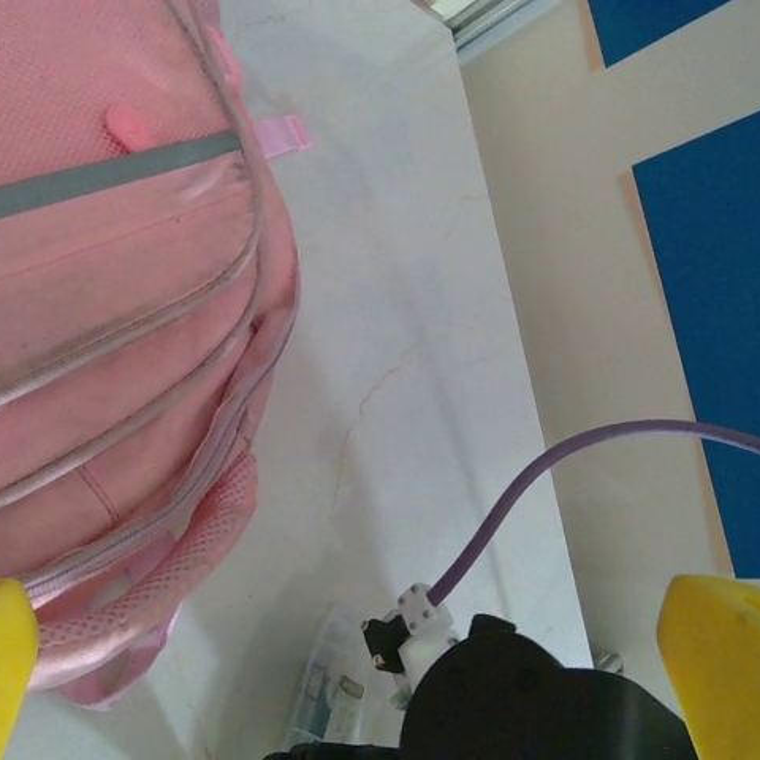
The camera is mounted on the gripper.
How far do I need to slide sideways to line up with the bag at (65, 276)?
left 9.6 cm
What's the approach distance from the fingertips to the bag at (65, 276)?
14.0 cm
